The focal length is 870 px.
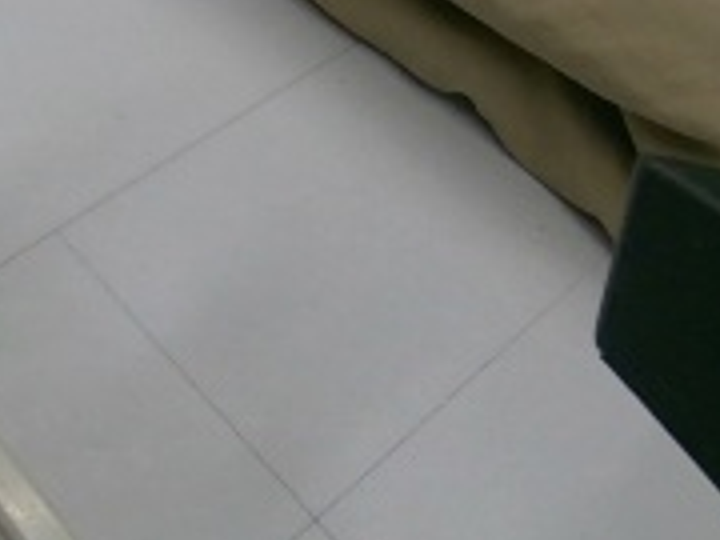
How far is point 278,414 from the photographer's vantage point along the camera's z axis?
7.65 inches

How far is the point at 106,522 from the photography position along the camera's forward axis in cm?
17.2

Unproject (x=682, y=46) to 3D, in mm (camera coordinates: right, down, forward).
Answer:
(70, -50, 214)

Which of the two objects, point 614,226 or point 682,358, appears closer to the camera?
point 682,358

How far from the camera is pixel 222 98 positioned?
0.240 m

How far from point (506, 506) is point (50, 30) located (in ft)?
0.572

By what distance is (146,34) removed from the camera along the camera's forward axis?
0.246 m

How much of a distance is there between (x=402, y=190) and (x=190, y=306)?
0.221 feet

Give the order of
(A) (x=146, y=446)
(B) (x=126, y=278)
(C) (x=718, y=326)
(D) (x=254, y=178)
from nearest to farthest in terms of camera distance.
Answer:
(C) (x=718, y=326), (A) (x=146, y=446), (B) (x=126, y=278), (D) (x=254, y=178)

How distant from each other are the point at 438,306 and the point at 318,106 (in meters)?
0.068

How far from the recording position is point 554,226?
0.242m

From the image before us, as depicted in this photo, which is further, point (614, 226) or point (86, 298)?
point (614, 226)

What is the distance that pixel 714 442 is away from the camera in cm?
9.1

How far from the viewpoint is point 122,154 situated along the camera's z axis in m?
0.221

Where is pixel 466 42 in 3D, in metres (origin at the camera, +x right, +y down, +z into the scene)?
(0.027, -0.062, 0.247)

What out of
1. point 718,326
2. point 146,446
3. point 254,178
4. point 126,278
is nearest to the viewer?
point 718,326

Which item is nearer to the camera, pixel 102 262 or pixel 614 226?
pixel 102 262

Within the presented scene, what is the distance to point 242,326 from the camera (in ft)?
0.668

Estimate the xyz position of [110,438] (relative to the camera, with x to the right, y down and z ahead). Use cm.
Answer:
(-5.4, 3.6, 18.1)

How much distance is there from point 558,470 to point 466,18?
0.122 meters

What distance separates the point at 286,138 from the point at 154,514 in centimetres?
10.8

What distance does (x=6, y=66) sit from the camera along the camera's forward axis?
0.747ft

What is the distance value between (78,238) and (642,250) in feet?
0.477
